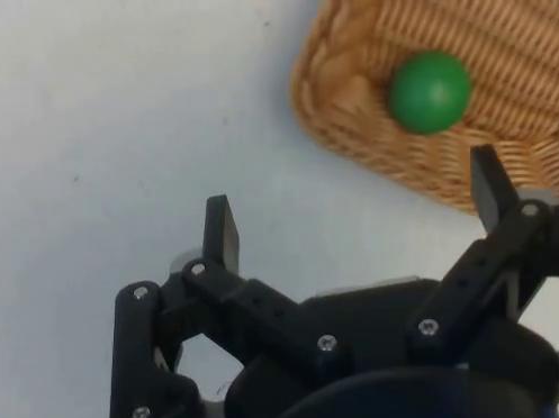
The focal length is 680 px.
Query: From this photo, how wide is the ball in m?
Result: 0.04 m.
